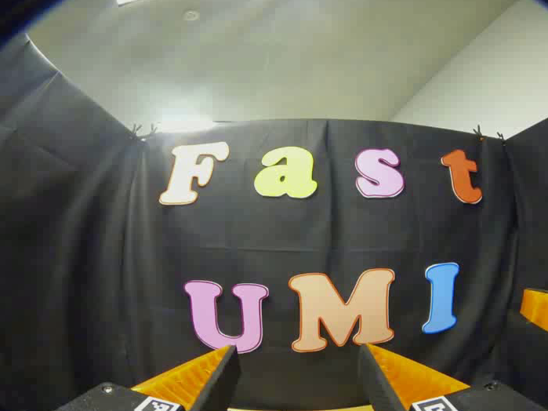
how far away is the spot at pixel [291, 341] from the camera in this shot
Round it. 68 cm
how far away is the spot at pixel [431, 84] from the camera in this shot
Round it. 158 cm
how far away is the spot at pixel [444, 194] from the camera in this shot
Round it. 76 cm
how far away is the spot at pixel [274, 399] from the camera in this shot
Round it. 62 cm
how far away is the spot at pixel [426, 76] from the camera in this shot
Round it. 159 cm
